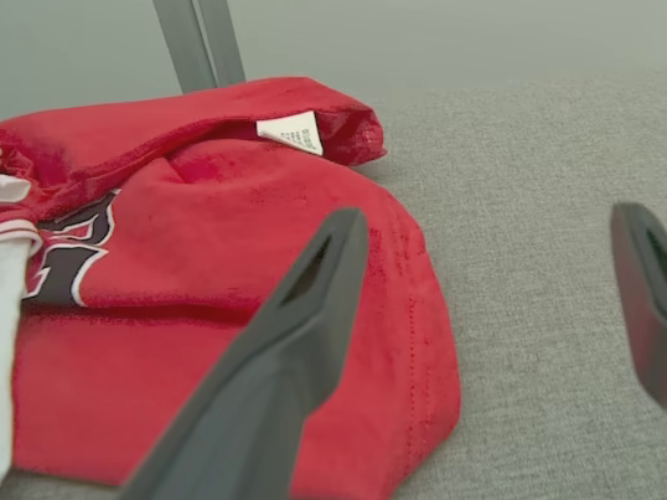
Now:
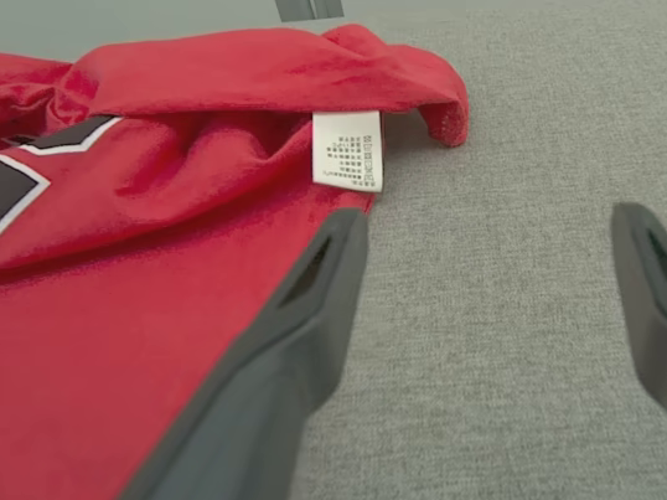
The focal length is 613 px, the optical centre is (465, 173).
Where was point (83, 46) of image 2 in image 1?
out of view
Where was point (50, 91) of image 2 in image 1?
moved
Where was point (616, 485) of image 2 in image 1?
out of view
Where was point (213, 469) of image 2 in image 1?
on the gripper
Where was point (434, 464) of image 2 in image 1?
out of view
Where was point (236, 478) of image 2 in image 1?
on the gripper
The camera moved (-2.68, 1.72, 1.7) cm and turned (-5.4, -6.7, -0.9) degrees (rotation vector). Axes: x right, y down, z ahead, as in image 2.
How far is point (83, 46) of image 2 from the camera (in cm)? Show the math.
In image 1: out of view, so can't triangulate
Depth by eye ≈ 73.4 cm
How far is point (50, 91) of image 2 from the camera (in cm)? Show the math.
In image 1: it moved, so can't triangulate
Depth by eye ≈ 27.1 cm
